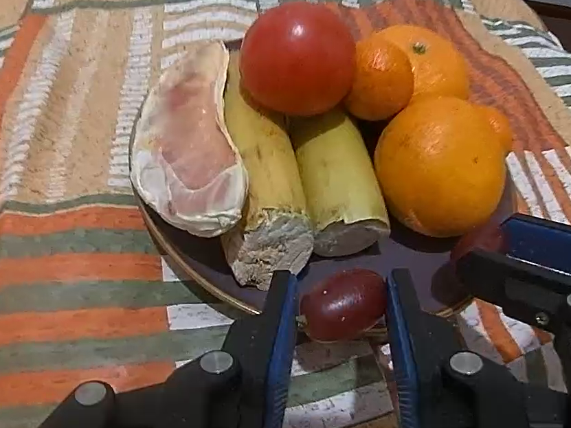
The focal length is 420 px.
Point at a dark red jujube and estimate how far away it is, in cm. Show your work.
Pixel: (343, 303)
Endpoints: (341, 271), (345, 341)
Apparent span = √((345 - 341)² + (341 - 271)²) = 70 px
Actual span ≈ 2.0 cm
Distance from the camera = focal length · actual span / apparent span = 420 · 2.0 / 70 = 12.0 cm
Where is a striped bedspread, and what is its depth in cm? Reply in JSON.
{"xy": [0, 144], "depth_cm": 16.5}
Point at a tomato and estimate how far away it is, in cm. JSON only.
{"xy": [299, 56], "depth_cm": 15.2}
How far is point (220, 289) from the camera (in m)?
0.139
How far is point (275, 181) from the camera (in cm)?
14.6
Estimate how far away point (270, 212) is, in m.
0.138
